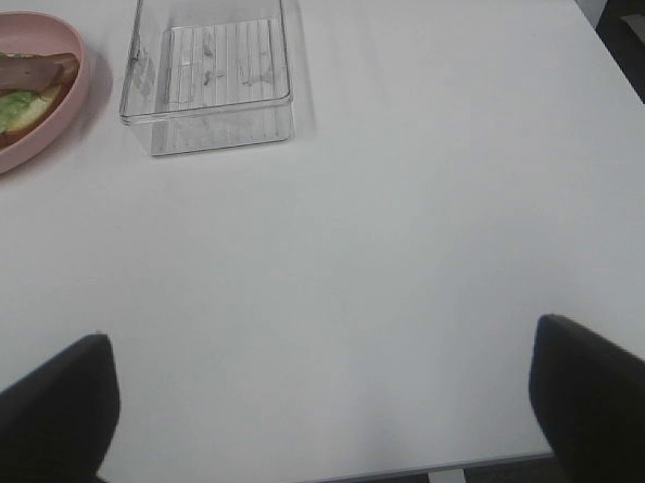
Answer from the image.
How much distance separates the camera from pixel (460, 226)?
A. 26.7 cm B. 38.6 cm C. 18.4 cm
B
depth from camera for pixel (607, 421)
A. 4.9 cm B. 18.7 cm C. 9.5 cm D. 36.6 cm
C
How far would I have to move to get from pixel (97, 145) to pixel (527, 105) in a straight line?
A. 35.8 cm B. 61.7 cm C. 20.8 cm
A
